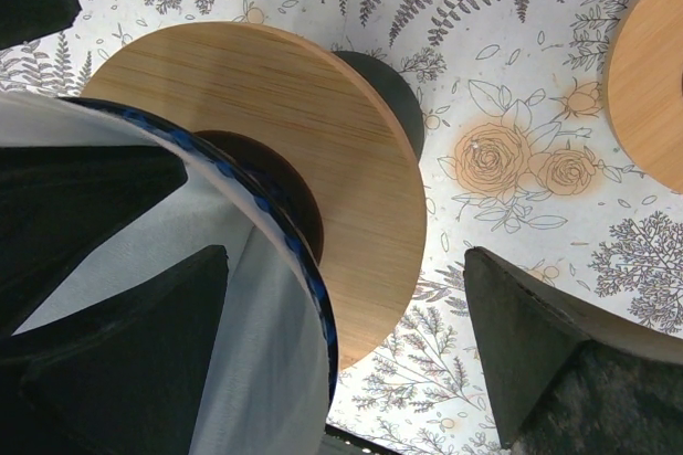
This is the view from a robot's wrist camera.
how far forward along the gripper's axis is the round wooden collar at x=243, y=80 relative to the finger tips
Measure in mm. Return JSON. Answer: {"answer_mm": 26}
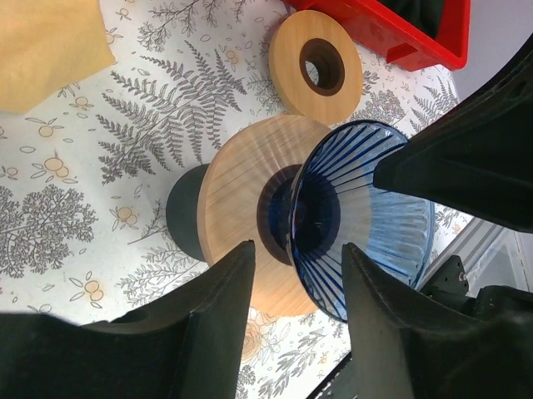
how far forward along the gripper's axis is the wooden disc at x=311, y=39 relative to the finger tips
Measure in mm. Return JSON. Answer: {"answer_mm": 288}
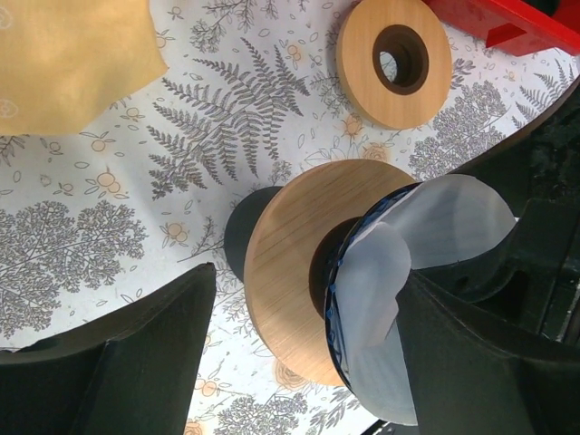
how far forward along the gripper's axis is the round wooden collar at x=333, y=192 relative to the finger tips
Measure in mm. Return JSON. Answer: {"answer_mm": 53}
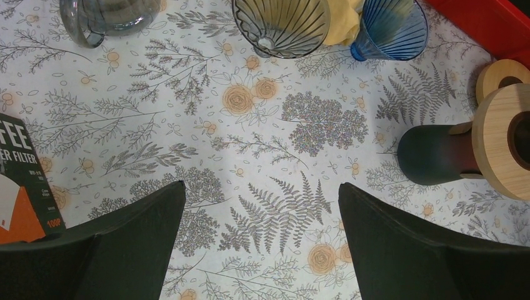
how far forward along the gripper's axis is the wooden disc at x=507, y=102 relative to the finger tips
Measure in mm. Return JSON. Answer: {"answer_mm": 127}
